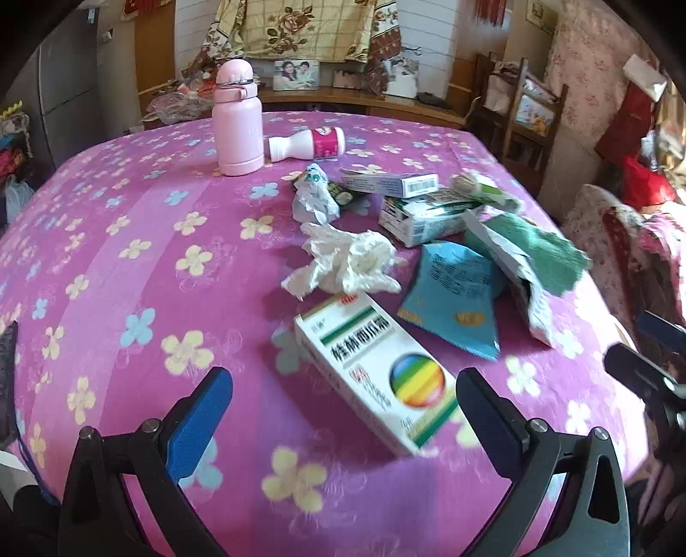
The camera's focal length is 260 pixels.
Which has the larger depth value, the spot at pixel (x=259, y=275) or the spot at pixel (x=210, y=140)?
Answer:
The spot at pixel (x=210, y=140).
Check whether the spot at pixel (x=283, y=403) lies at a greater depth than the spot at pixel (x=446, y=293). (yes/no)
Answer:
No.
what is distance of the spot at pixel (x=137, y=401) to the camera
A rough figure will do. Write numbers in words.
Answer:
One hundred thirty-one millimetres.
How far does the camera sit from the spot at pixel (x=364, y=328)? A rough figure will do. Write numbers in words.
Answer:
One hundred fifty-six millimetres.
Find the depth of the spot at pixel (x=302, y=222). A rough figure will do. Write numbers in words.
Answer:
Two hundred fifty-five millimetres.
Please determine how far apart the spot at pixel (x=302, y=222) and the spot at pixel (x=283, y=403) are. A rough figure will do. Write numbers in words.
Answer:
One hundred seventy-five millimetres.
